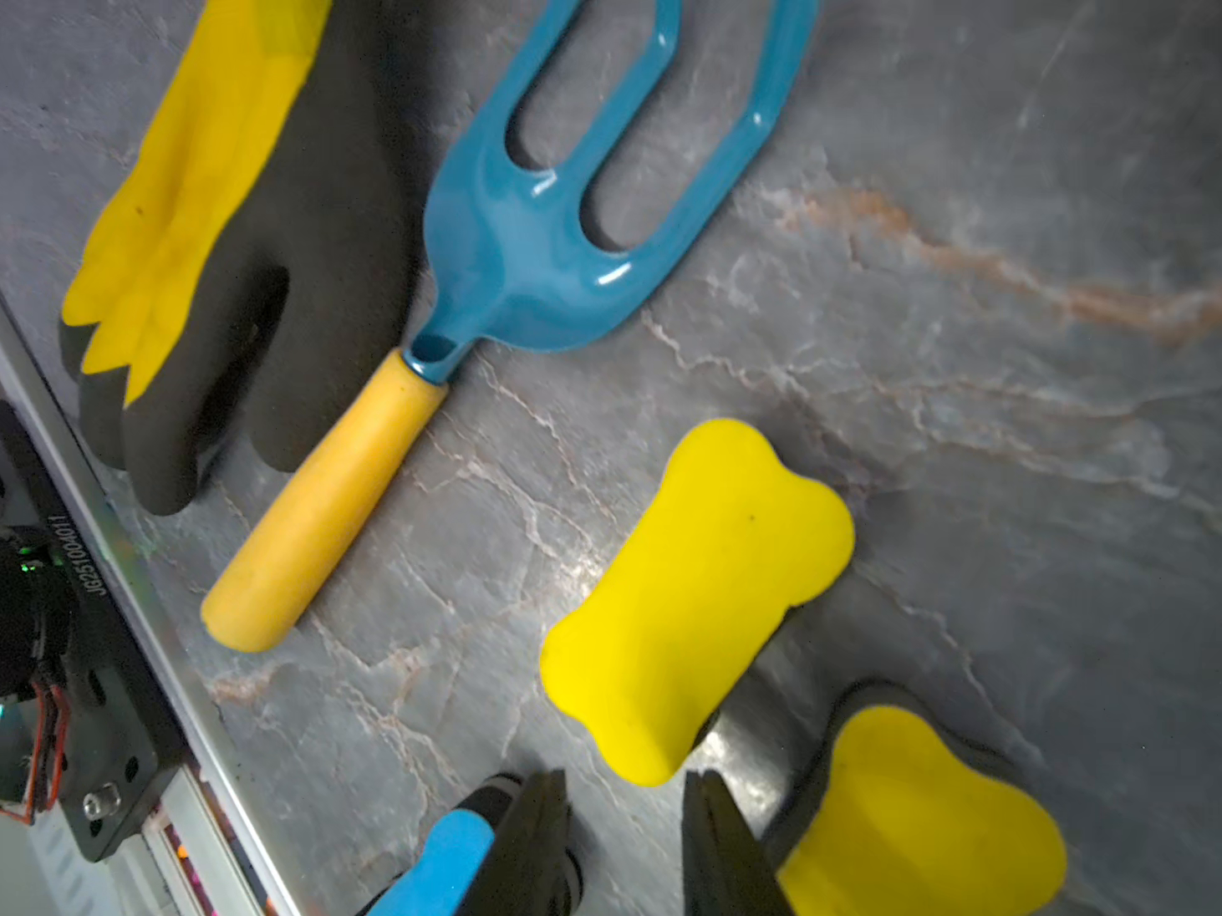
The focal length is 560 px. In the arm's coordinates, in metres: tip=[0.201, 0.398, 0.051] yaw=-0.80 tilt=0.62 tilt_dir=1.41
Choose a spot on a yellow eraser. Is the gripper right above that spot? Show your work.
Yellow eraser: pixel (739, 545)
Spot straight below the gripper: (652, 767)
Error right in the image ≈ 0.017 m
Error up in the image ≈ 0.041 m
Image right, in the arm's axes = (cos(yaw), sin(yaw)) = (cos(-0.80), sin(-0.80)) = (0.697, -0.717)
Image up, in the arm's axes = (-sin(yaw), cos(yaw)) = (0.717, 0.697)
Move = error right × image right + error up × image up = 0.017 × (0.697, -0.717) + 0.041 × (0.717, 0.697) = (0.041, 0.016) m
Target = tip + move = (0.201, 0.398) + (0.041, 0.016) = (0.242, 0.414) m
Distance to move = √(0.041² + 0.016²) = 0.044 m
Lined up (within 0.02 m)? 0.044 ≥ 0.02, so no
